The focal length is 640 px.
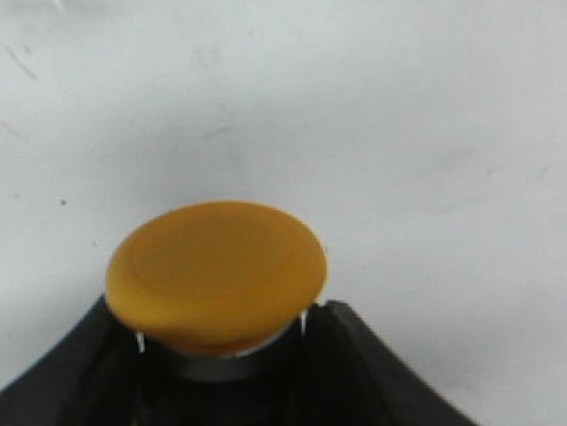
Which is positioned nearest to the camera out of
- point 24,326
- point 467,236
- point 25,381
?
point 25,381

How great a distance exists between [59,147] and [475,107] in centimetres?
13.3

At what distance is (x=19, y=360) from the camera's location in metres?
0.194

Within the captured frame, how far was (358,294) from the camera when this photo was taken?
0.212 metres

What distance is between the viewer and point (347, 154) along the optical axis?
0.209m

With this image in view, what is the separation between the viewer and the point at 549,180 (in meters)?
0.220

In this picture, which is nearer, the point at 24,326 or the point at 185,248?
the point at 185,248

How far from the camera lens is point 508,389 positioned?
22.1 cm

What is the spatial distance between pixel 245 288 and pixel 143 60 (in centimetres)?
11.8

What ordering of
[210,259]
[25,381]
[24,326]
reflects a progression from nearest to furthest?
[25,381], [210,259], [24,326]

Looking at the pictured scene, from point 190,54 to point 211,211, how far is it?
0.309ft

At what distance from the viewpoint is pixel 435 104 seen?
0.213 meters

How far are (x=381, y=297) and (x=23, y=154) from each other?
0.122 metres

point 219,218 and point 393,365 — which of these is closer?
point 393,365

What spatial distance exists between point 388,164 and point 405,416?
13.7 centimetres

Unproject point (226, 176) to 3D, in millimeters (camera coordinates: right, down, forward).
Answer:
(-18, -12, 203)

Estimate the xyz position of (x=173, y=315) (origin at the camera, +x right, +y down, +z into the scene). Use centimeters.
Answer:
(-1.7, 1.6, 9.9)

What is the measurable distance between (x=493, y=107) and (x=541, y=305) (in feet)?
0.219

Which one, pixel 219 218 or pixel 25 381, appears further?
pixel 219 218

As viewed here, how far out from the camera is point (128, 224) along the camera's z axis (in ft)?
0.651

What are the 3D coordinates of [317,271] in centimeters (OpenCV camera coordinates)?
(0.6, 1.0, 10.8)

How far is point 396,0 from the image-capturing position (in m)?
0.209

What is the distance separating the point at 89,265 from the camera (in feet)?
0.645
